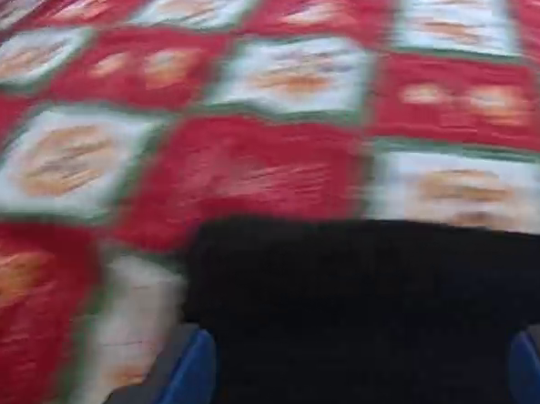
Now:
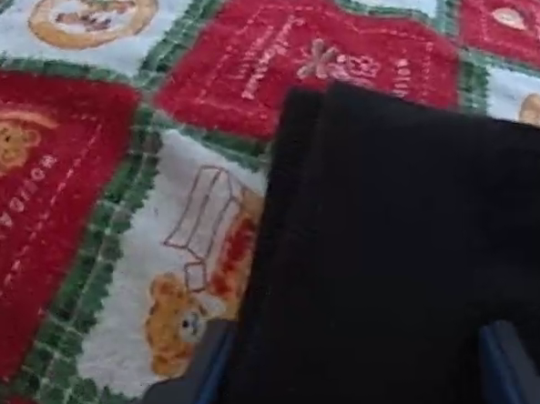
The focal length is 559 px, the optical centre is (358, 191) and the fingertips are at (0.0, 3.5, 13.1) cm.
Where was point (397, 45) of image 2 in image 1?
[307, 150]
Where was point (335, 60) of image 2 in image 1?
[254, 174]
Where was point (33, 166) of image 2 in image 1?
[34, 295]
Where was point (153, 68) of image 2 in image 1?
[113, 205]
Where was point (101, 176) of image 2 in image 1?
[82, 298]
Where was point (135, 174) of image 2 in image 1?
[104, 294]
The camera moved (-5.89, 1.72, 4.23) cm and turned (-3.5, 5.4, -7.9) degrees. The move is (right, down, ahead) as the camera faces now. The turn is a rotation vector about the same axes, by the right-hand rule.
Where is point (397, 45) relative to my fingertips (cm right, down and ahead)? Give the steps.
Same point in image 1: (307, 150)
Lens distortion: small
Corrected for the turn = (307, 150) rotated by (3.5, -5.4, 7.9) degrees = (262, 104)
Parallax in x = 262 - 397 = -135 px
Pixels from centre = 262 - 358 = -96 px
Depth = (focal length * move right - pixels from centre * move ahead) / parallax = (559 * (-5.89) - (-96) * 4.23) / (-135) = (-3292.51 - (-406.08)) / (-135) = -2886.43 / (-135) = 21.4 cm
Right of the camera = (x - centre x) * depth / focal length = (397 - 358) * 21.4 / 559 = 1.5 cm
Down from the camera = (y - centre y) * depth / focal length = (45 - 191) * 21.4 / 559 = -5.6 cm
Offset = (right, down, depth) - fingertips = (1.5, -5.6, 21.4) - (0.0, 3.5, 13.1) = (1.5, -9.1, 8.3) cm
If I closed now, would that point be between the fingertips? no
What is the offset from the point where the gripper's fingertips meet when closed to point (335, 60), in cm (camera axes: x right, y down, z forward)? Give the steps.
Same point in image 1: (254, 174)
Lens distortion: small
Corrected for the turn = (254, 174) rotated by (3.5, -5.4, 7.9) degrees = (204, 121)
Parallax in x = 204 - 335 = -131 px
Pixels from centre = 204 - 358 = -154 px
Depth = (focal length * move right - pixels from centre * move ahead) / parallax = (559 * (-5.89) - (-154) * 4.23) / (-131) = (-3292.51 - (-651.42)) / (-131) = -2641.09 / (-131) = 20.2 cm
Right of the camera = (x - centre x) * depth / focal length = (335 - 358) * 20.2 / 559 = -0.8 cm
Down from the camera = (y - centre y) * depth / focal length = (60 - 191) * 20.2 / 559 = -4.7 cm
Offset = (right, down, depth) - fingertips = (-0.8, -4.7, 20.2) - (0.0, 3.5, 13.1) = (-0.8, -8.2, 7.1) cm
If I closed now, would that point be between the fingertips? no
